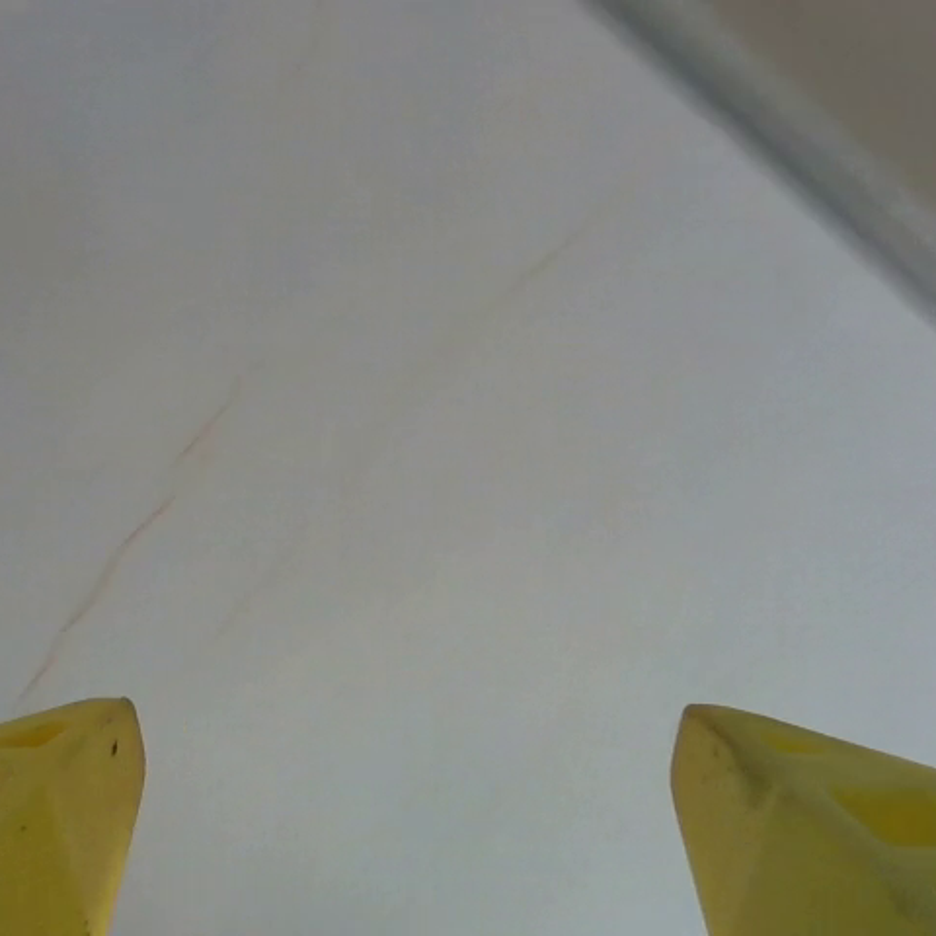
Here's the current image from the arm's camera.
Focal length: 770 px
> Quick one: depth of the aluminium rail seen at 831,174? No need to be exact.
26 centimetres.
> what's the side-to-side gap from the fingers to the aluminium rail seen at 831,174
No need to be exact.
Right 15 centimetres.
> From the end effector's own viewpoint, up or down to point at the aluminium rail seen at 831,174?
Up.
